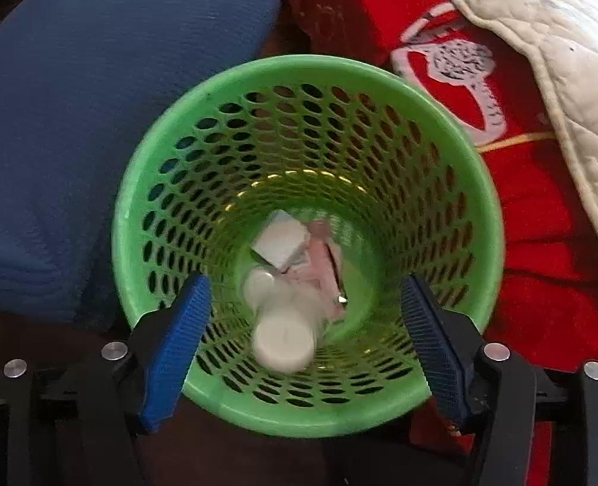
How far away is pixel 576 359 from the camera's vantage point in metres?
0.178

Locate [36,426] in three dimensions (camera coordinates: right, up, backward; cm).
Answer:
(-5.5, -4.2, -5.6)

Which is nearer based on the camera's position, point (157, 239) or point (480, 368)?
point (480, 368)

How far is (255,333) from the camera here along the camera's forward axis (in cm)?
36.3

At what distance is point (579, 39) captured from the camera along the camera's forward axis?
0.189 meters

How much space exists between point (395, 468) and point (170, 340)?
37.8 cm

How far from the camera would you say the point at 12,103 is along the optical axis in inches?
10.66

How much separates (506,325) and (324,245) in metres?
0.257

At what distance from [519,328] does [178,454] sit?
23.61 inches

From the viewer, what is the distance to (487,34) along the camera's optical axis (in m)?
0.262

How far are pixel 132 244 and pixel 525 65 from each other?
33.5cm

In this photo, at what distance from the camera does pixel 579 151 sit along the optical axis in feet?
0.620

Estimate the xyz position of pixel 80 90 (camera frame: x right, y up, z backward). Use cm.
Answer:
(-20.9, 13.5, -27.7)

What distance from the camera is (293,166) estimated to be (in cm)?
39.7

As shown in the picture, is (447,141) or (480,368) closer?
(480,368)

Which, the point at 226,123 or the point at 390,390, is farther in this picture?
the point at 226,123

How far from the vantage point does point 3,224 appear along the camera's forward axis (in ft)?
0.729

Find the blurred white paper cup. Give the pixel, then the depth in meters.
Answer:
[283,338], 0.358 meters

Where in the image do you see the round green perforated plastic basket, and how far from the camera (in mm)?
(457, 182), 246 mm
